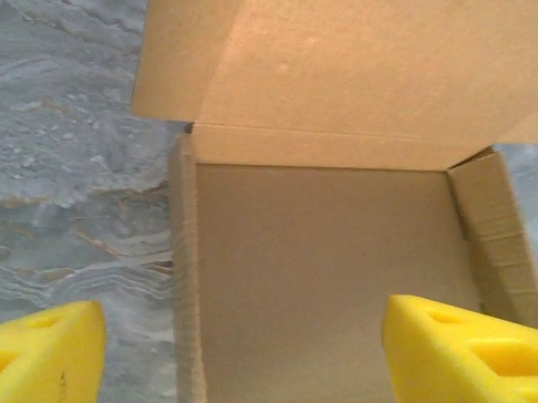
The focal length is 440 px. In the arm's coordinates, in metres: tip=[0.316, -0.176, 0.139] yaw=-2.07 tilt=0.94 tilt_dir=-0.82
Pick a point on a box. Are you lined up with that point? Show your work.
Box: pixel (346, 43)
Spot straight below the gripper: (134, 341)
Gap right in the picture ≈ 0.051 m
Gap up in the picture ≈ 0.102 m
Picture right, in the arm's axes = (cos(yaw), sin(yaw)) = (cos(-2.07), sin(-2.07)) = (-0.479, -0.878)
Picture up, in the arm's axes = (-sin(yaw), cos(yaw)) = (0.878, -0.479)
Move = gap right × picture right + gap up × picture up = 0.051 × (-0.479, -0.878) + 0.102 × (0.878, -0.479) = (0.065, -0.094) m
Goal = tip + move = (0.316, -0.176) + (0.065, -0.094) = (0.381, -0.270) m
Length of the move = √(0.065² + (-0.094)²) = 0.114 m
Lined up (within 0.02 m)? 0.114 ≥ 0.02, so no
